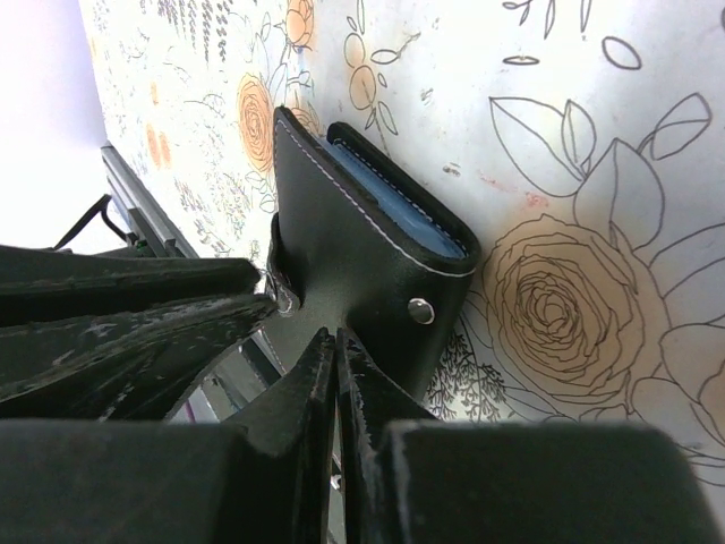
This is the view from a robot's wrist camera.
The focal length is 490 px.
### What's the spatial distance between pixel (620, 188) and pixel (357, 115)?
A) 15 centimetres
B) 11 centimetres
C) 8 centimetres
C) 8 centimetres

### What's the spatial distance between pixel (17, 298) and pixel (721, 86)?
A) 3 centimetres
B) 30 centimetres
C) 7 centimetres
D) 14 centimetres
D) 14 centimetres

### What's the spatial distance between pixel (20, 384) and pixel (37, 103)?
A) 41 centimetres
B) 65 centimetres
B) 65 centimetres

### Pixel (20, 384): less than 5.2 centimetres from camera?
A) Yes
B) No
B) No

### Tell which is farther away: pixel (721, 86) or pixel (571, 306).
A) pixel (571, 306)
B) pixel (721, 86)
A) pixel (571, 306)

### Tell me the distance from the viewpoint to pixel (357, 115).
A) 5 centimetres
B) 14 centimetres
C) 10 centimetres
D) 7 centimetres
B) 14 centimetres

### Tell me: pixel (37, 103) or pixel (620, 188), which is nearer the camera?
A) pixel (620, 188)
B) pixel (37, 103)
A) pixel (620, 188)

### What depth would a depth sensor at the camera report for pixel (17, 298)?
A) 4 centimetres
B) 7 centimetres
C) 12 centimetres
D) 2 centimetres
C) 12 centimetres

